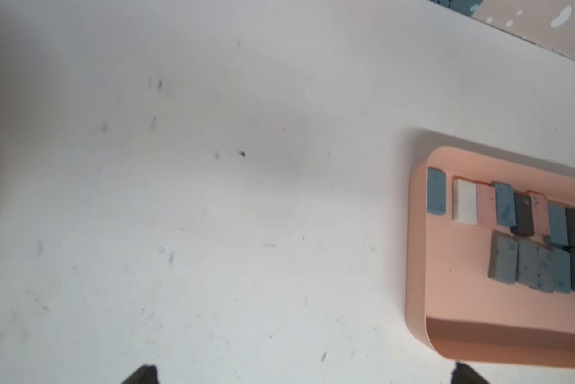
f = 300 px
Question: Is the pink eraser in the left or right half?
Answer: Right.

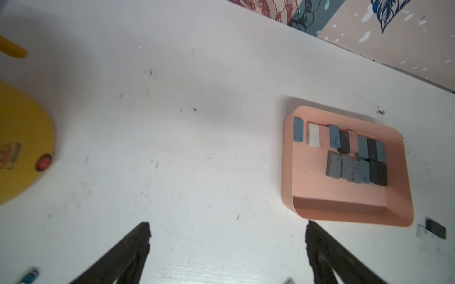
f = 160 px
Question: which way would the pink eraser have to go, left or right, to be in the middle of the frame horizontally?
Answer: Left.

